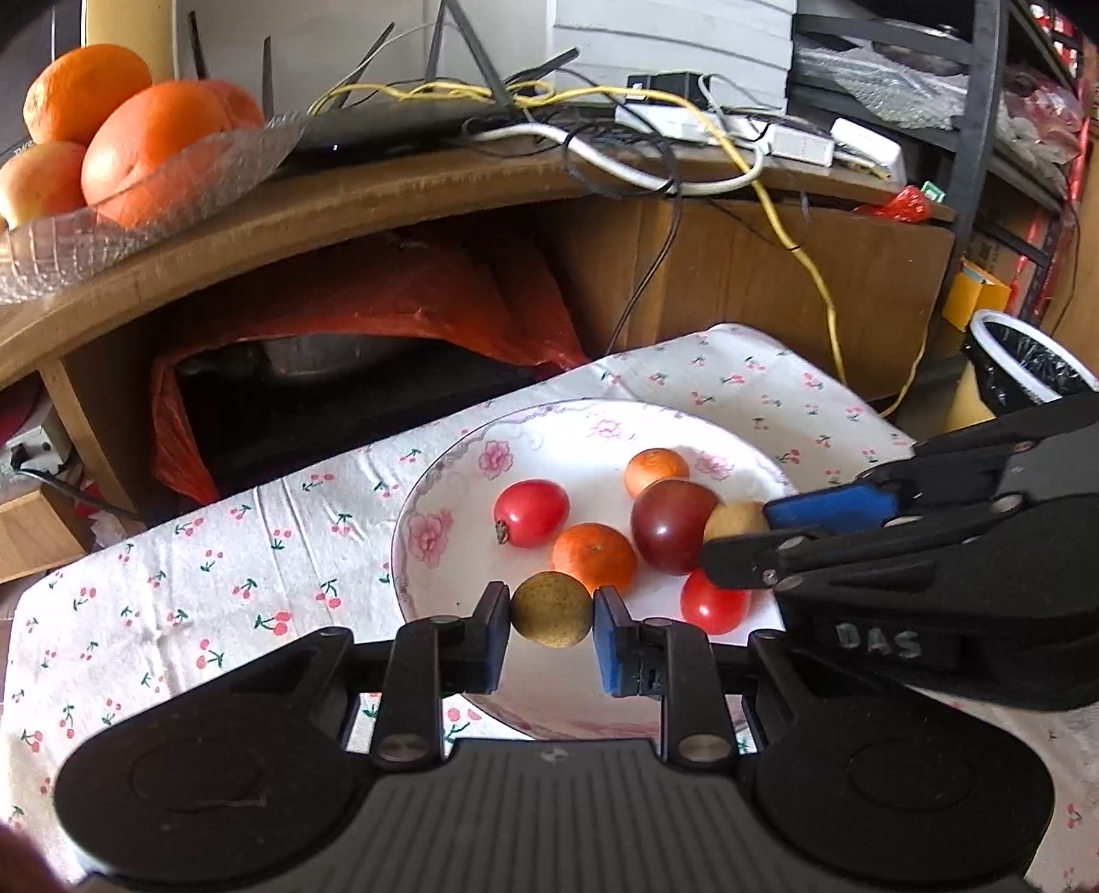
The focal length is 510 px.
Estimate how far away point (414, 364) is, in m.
0.382
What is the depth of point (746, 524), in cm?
16.4
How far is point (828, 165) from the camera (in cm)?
42.6
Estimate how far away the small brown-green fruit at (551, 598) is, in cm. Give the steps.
True size ≈ 2.2 cm
Endpoints: (551, 571), (551, 648)
Apparent size = 648 - 571 = 77 px
Distance from the camera = focal length * true size / apparent size = 510 * 2.2 / 77 = 14.6 cm
